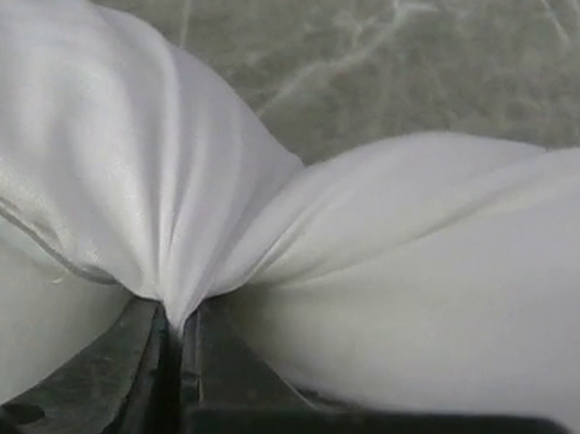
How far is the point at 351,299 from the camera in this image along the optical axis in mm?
157

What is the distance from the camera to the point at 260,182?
147mm

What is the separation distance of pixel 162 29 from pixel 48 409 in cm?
34.8

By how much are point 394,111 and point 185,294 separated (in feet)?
0.918

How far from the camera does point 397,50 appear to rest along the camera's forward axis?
0.391m

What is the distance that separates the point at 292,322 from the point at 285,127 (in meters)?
0.238

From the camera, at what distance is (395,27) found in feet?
1.293

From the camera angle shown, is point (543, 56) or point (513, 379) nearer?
point (513, 379)

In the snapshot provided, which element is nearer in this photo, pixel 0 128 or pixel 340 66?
pixel 0 128

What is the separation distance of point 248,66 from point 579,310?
0.846 feet

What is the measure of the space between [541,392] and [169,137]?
10.3cm

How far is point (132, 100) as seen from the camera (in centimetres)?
14.9

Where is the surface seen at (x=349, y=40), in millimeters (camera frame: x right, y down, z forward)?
(32, -98, 392)

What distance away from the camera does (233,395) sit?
8.2 cm

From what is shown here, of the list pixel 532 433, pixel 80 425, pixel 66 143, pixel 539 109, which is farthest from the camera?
pixel 539 109

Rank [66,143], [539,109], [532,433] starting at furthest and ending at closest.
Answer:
[539,109]
[66,143]
[532,433]

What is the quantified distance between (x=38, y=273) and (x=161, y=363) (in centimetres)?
7.3

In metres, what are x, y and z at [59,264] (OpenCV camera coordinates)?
(-0.051, 0.010, 0.150)

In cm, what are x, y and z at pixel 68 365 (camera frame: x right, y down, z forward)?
(-2.9, 2.0, 9.1)

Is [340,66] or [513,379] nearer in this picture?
[513,379]

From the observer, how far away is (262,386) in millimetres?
85

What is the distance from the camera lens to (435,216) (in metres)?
0.160

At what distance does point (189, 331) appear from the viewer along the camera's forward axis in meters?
0.107
